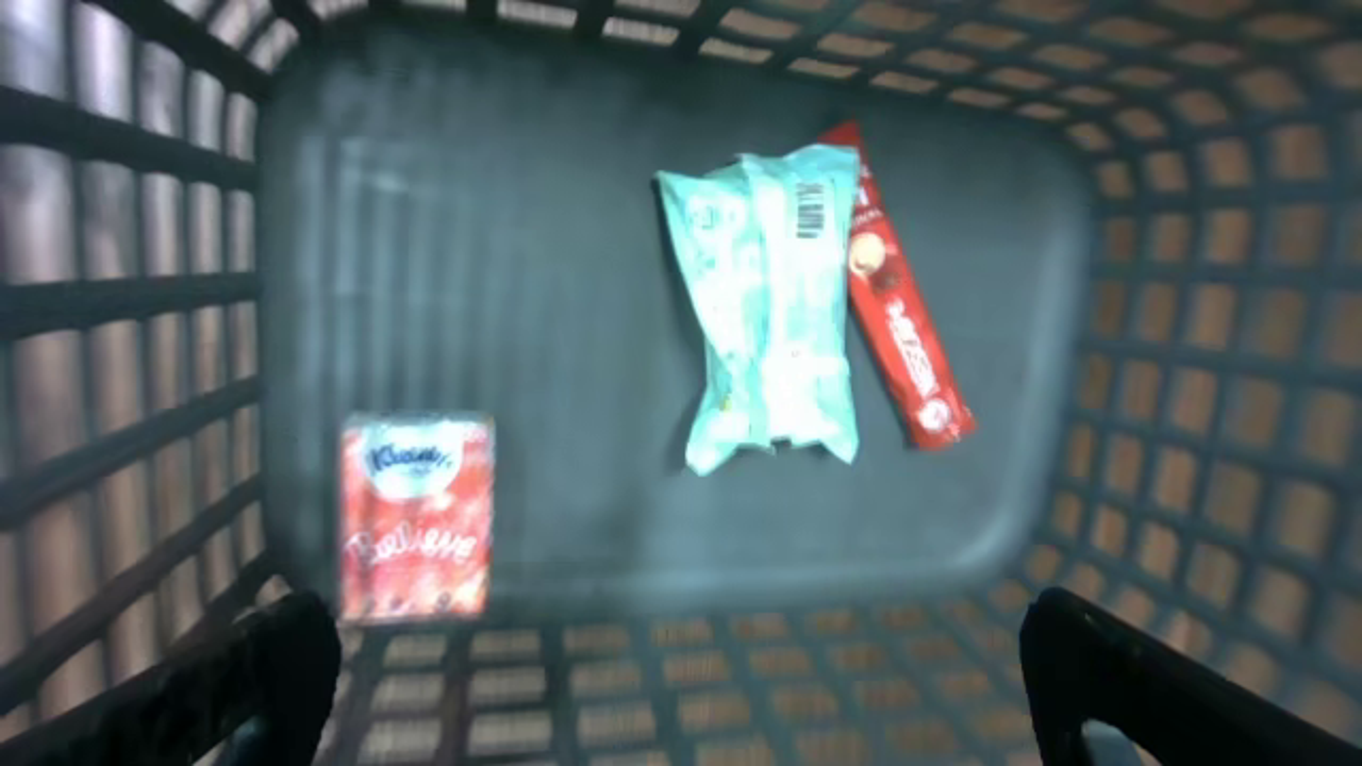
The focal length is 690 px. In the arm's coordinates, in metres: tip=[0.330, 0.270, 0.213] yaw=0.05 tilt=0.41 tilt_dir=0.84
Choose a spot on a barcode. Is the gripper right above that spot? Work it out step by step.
Barcode: at (805, 190)
Spot straight below the gripper: (538, 390)
Gap right in the picture ≈ 0.103 m
Gap up in the picture ≈ 0.080 m
Picture right, in the arm's axes = (cos(yaw), sin(yaw)) = (cos(0.05), sin(0.05)) = (0.999, 0.050)
Picture up, in the arm's axes = (-sin(yaw), cos(yaw)) = (-0.050, 0.999)
Move = gap right × picture right + gap up × picture up = 0.103 × (0.999, 0.050) + 0.080 × (-0.050, 0.999) = (0.099, 0.085) m
Target = tip + move = (0.330, 0.270) + (0.099, 0.085) = (0.429, 0.355) m
Length of the move = √(0.099² + 0.085²) = 0.130 m
Lined up (within 0.02 m)? 0.130 ≥ 0.02, so no
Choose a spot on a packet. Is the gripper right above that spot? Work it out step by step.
Packet: at (413, 456)
Spot straight below the gripper: (538, 390)
Gap right in the picture ≈ -0.046 m
Gap up in the picture ≈ -0.018 m
Picture right, in the arm's axes = (cos(yaw), sin(yaw)) = (cos(0.05), sin(0.05)) = (0.999, 0.050)
Picture up, in the arm's axes = (-sin(yaw), cos(yaw)) = (-0.050, 0.999)
Move = gap right × picture right + gap up × picture up = -0.046 × (0.999, 0.050) + (-0.018) × (-0.050, 0.999) = (-0.045, -0.020) m
Target = tip + move = (0.330, 0.270) + (-0.045, -0.020) = (0.285, 0.250) m
Length of the move = √((-0.045)² + (-0.020)²) = 0.049 m
Lined up (within 0.02 m)? 0.049 ≥ 0.02, so no
